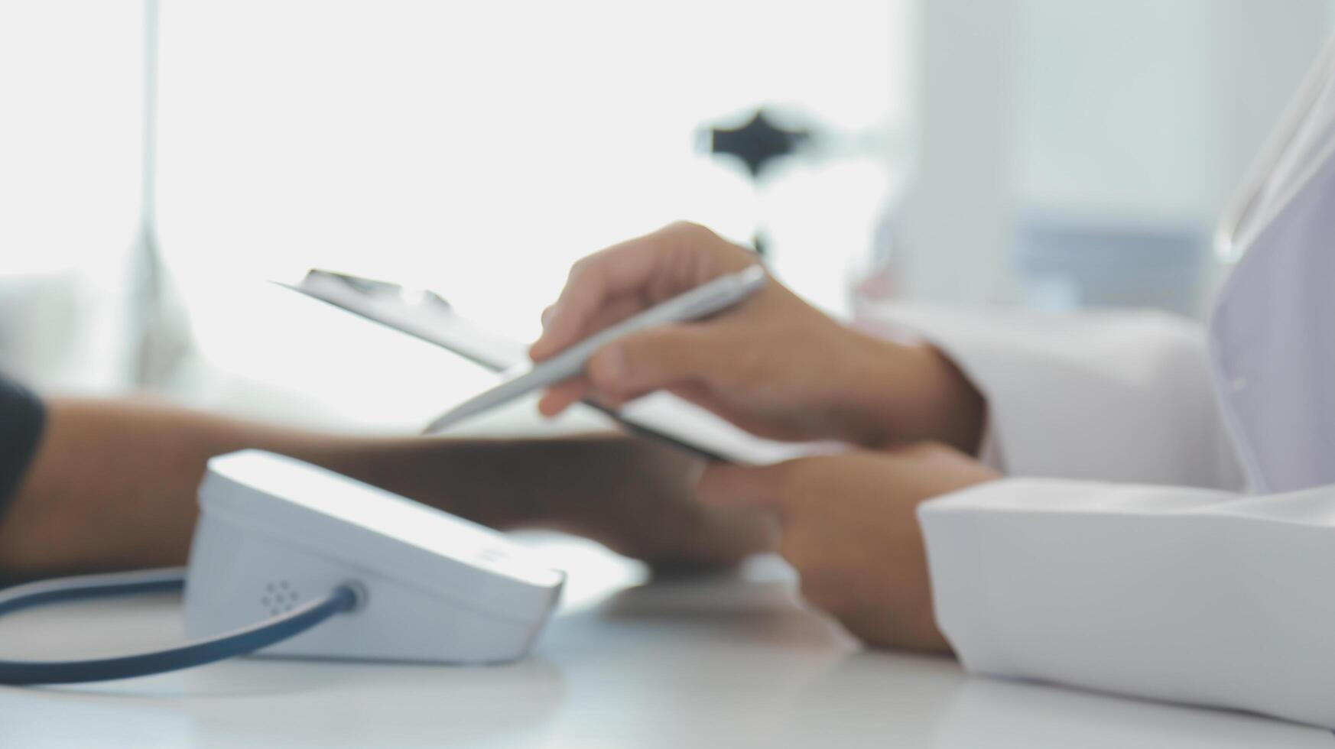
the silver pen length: 14 cm
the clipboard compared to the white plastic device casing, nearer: The white plastic device casing
